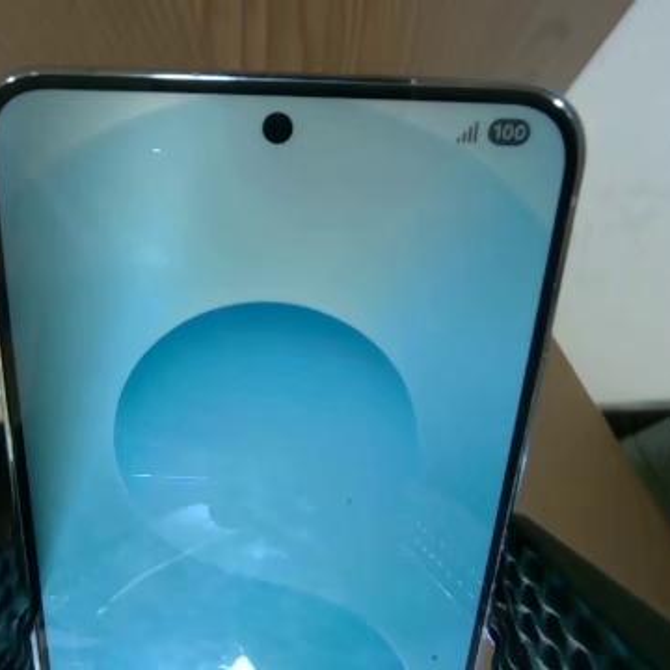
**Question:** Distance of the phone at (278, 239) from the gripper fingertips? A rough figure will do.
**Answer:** 5 centimeters.

